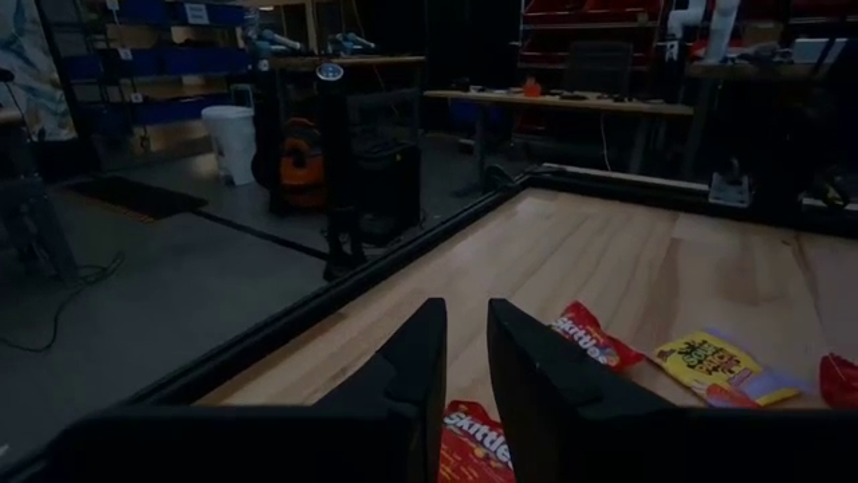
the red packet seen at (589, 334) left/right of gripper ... Right
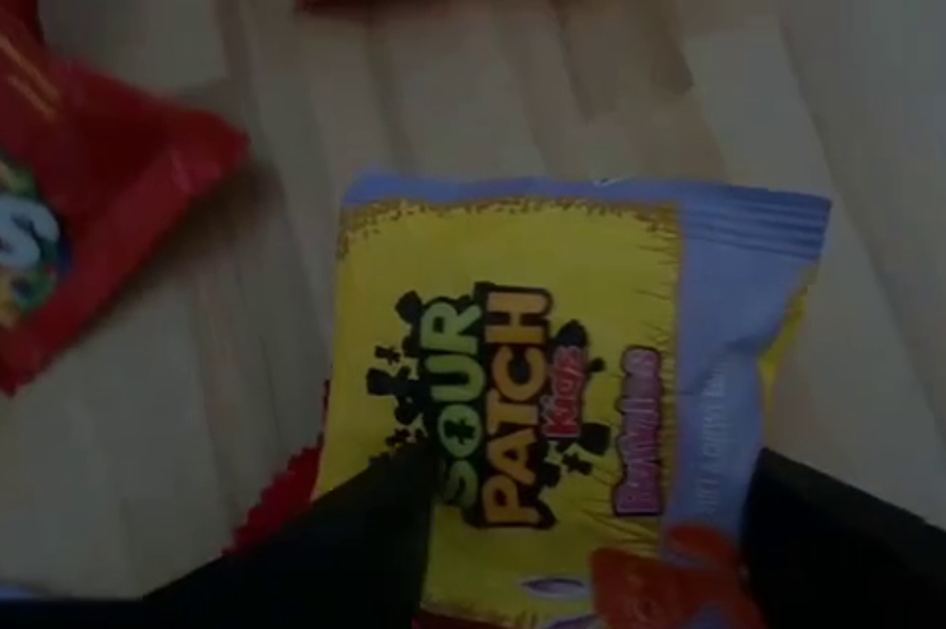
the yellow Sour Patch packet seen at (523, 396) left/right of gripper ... Left
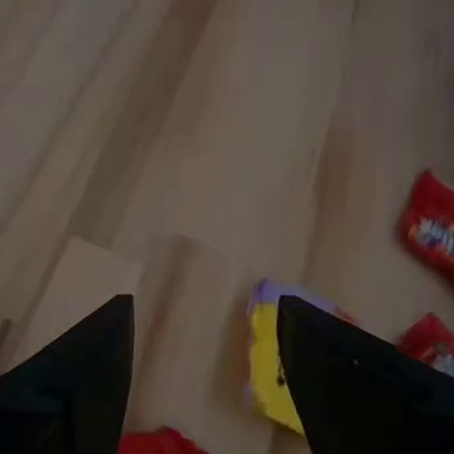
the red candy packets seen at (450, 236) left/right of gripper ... Right
